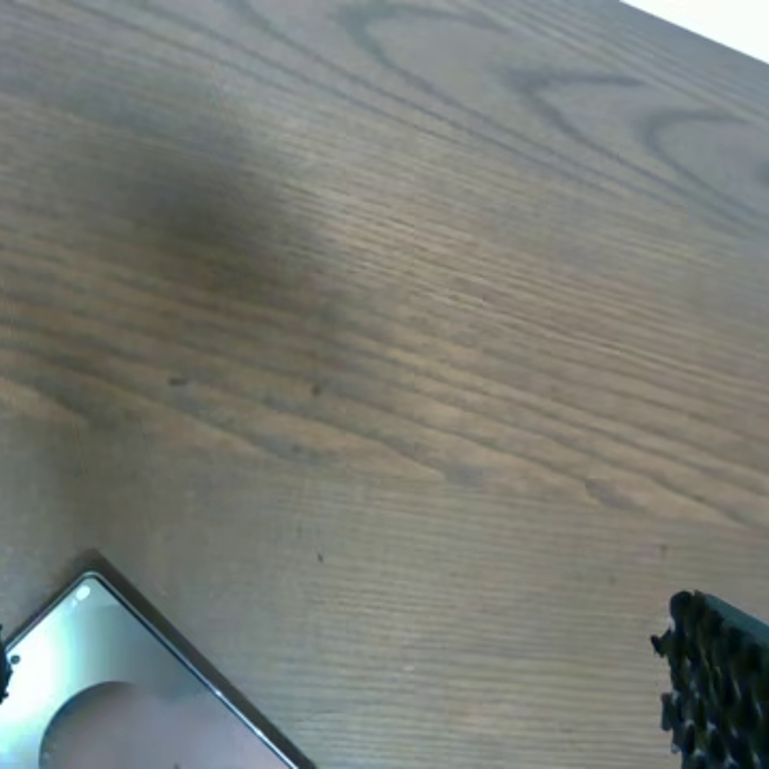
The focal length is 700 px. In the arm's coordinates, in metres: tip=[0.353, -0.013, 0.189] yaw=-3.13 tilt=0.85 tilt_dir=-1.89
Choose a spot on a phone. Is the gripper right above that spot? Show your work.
Phone: pixel (120, 701)
Where the gripper would land: (170, 623)
Error right in the picture ≈ -0.016 m
Error up in the picture ≈ -0.028 m
Picture right, in the arm's axes = (cos(yaw), sin(yaw)) = (cos(-3.13), sin(-3.13)) = (-1.000, -0.012)
Picture up, in the arm's axes = (-sin(yaw), cos(yaw)) = (0.012, -1.000)
Move = error right × picture right + error up × picture up = -0.016 × (-1.000, -0.012) + (-0.028) × (0.012, -1.000) = (0.016, 0.028) m
New position = tip + move = (0.353, -0.013) + (0.016, 0.028) = (0.369, 0.015) m
Distance to move = √(0.016² + 0.028²) = 0.032 m
Lined up (within 0.02 m)? 0.032 ≥ 0.02, so no
